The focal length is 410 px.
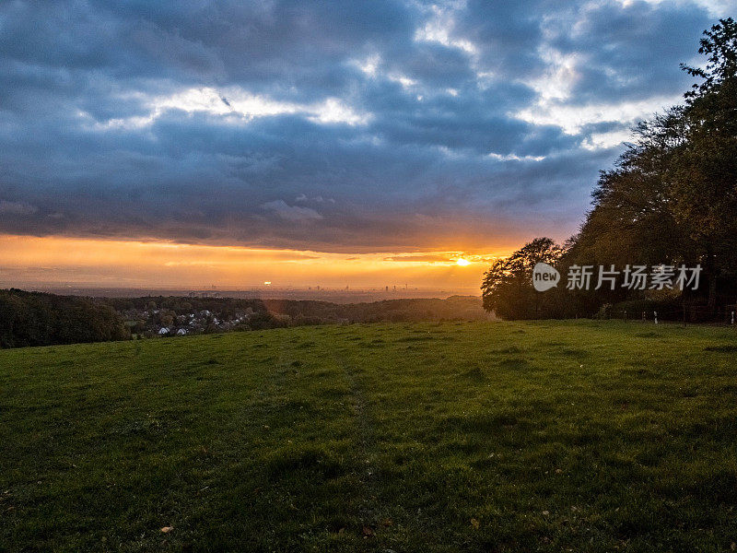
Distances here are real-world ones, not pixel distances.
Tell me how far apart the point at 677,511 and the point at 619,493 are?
0.96 metres

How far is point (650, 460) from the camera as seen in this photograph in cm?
966

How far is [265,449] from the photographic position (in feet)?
38.7

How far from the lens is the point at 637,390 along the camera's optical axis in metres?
14.8

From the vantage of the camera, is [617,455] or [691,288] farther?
[691,288]

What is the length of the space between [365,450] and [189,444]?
5534mm

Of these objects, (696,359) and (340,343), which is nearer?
(696,359)

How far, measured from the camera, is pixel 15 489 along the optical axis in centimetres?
1048

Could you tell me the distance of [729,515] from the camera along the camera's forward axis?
743cm

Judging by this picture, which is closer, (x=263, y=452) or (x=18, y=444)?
(x=263, y=452)

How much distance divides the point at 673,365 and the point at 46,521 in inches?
861

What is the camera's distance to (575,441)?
36.1ft

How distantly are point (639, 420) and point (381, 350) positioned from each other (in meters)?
18.7

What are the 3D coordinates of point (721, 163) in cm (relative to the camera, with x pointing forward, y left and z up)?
(1727, -1471, 470)

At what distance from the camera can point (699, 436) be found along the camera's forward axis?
1062 cm

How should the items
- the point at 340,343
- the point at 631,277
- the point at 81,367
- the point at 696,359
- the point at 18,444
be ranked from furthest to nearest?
the point at 631,277 > the point at 340,343 > the point at 81,367 > the point at 696,359 > the point at 18,444

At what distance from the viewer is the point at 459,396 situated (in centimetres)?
1614

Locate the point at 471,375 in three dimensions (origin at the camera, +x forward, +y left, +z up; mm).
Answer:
(19531, -4839, -4665)

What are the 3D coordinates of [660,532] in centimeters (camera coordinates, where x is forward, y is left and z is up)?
(718, -506, -443)

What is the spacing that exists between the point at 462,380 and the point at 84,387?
19.2 meters

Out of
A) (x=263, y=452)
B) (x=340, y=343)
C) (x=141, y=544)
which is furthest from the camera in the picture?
(x=340, y=343)

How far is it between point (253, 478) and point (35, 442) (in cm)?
909

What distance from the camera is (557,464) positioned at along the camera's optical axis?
990 cm
